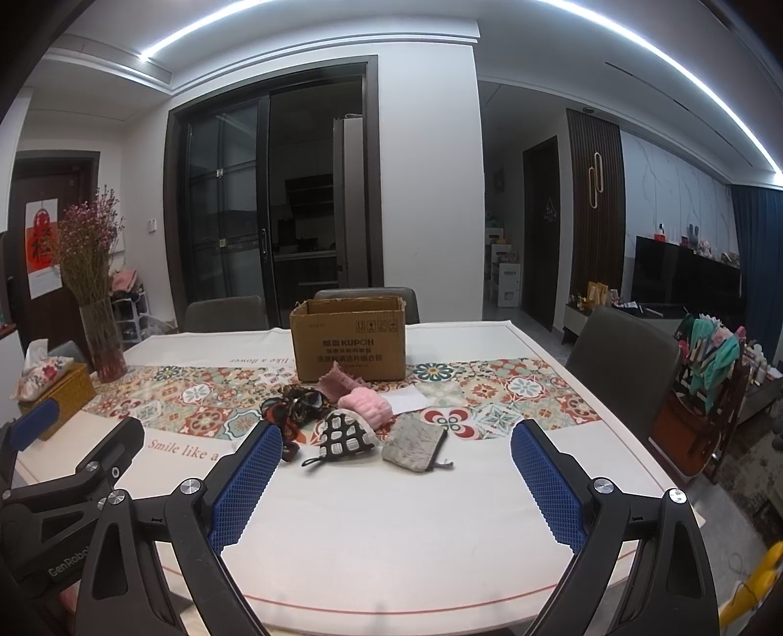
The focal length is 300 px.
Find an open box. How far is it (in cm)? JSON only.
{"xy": [349, 340], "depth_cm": 58.9}
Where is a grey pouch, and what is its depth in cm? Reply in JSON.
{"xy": [414, 443], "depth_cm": 42.0}
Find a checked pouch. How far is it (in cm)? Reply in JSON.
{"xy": [345, 433], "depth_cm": 41.9}
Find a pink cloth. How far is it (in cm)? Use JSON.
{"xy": [367, 406], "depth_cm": 46.3}
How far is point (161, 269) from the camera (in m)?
1.66
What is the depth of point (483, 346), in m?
0.79
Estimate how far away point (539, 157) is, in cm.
269.7
